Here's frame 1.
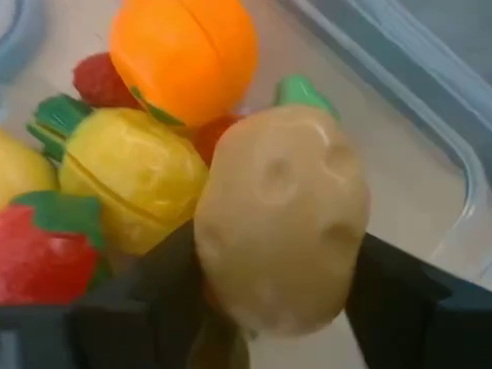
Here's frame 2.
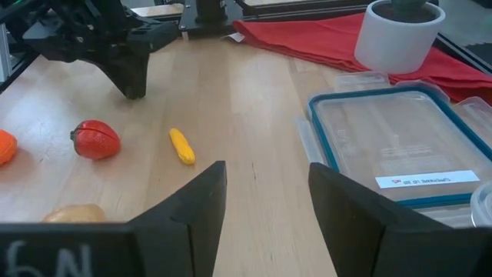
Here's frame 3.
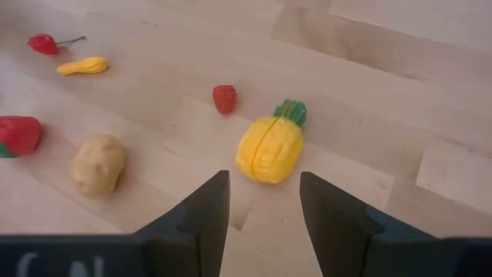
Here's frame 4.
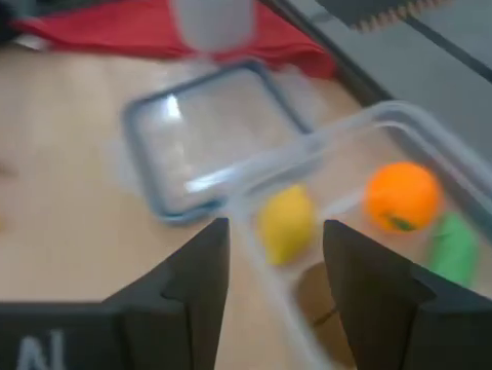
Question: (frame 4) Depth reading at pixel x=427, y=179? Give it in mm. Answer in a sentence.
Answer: I'd estimate 243 millimetres.

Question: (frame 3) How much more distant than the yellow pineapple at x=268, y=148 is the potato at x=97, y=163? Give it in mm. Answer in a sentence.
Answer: Depth difference is 30 millimetres.

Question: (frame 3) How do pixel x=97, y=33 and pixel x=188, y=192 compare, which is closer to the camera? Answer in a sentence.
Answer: Pixel x=188, y=192 is closest.

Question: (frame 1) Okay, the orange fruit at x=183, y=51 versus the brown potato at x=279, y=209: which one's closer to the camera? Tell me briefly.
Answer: The brown potato.

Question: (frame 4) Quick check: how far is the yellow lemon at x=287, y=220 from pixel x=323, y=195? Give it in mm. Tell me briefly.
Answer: 70 millimetres

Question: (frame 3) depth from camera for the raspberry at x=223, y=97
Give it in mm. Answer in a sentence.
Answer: It's roughly 235 millimetres from the lens.

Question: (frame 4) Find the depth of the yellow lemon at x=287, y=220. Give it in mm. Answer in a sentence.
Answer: I'd say 245 millimetres.

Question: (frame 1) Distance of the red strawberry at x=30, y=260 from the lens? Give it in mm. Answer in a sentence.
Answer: The camera is 84 millimetres from the red strawberry at x=30, y=260.

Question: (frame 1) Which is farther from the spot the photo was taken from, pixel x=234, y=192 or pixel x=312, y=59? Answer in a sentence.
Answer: Pixel x=312, y=59 is farther.

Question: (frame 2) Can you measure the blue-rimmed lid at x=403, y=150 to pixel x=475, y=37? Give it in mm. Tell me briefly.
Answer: Just about 2625 millimetres.

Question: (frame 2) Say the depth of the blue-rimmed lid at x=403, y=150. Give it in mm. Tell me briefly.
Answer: Somewhere near 269 millimetres.

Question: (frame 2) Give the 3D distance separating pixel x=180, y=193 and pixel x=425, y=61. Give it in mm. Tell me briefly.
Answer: Approximately 440 millimetres.

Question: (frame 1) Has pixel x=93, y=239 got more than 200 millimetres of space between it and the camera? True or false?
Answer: False

